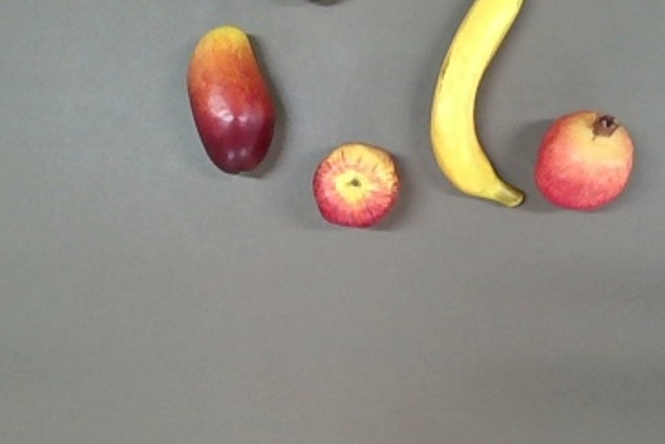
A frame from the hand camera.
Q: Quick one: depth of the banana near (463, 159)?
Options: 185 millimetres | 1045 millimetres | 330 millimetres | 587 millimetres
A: 587 millimetres
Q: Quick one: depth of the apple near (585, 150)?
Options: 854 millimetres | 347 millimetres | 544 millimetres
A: 544 millimetres
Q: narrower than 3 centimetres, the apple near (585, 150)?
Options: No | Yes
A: No
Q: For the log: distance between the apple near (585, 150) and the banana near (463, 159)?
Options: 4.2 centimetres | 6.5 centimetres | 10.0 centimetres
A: 10.0 centimetres
